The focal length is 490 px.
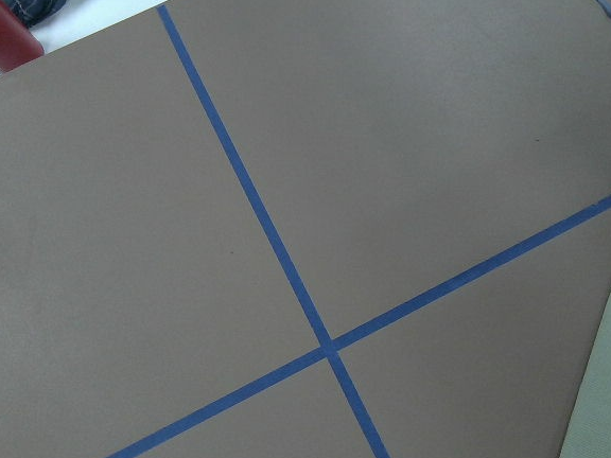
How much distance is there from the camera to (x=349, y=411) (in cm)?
39.4

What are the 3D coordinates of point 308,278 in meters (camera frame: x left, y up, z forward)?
(-0.002, -0.043, 0.429)

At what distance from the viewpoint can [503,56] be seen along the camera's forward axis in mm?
480

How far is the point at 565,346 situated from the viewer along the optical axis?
395mm

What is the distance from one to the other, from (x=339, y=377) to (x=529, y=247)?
0.649 feet

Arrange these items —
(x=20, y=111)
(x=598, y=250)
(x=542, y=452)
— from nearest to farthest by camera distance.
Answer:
(x=542, y=452) → (x=598, y=250) → (x=20, y=111)

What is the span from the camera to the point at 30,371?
0.42 meters

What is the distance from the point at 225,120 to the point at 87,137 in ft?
0.45

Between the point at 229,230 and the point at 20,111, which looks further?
the point at 20,111

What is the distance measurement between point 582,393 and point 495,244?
5.34 inches

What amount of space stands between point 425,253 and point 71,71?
0.40m

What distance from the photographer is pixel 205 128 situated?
482mm

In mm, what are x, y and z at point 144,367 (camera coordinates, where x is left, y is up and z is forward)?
(135, -116, 417)

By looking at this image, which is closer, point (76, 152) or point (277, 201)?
point (277, 201)

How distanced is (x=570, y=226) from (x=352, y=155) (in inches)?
7.94

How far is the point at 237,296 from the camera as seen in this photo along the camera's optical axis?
43.0 centimetres

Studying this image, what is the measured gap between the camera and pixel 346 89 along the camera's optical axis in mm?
483

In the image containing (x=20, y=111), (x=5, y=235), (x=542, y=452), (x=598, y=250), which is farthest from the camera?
(x=20, y=111)

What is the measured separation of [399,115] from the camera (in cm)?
47.0

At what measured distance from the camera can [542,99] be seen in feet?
1.52

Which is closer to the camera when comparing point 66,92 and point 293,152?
point 293,152

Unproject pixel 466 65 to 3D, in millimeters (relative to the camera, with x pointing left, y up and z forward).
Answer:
(-158, 161, 481)

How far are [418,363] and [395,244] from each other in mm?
102
